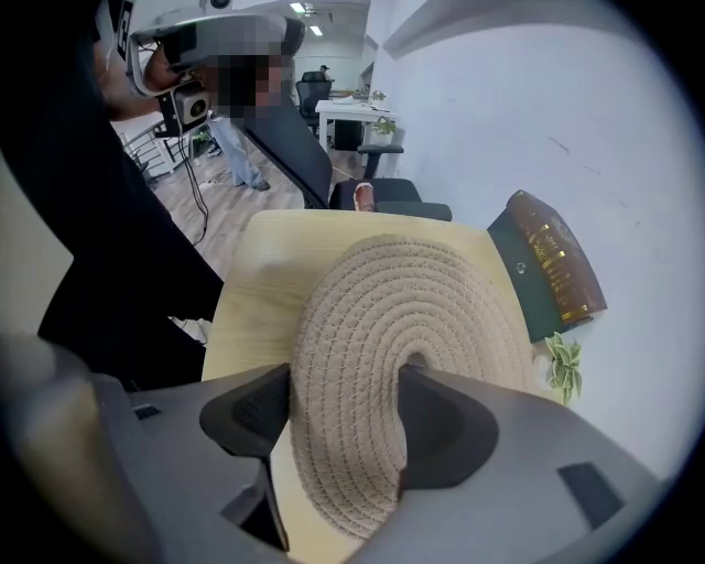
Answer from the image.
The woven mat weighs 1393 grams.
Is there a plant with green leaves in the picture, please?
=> Yes, there is.
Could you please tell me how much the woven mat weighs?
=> The woven mat weighs 1393 grams.
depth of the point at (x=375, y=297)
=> approx. 10 centimetres
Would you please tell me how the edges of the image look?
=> Dark and curved, with fisheye distortion.
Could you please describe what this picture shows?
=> A gripper holds a beige woven rope mat over a light wooden table in an office, with a person holding another device on the left.
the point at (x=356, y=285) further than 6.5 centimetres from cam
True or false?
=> true
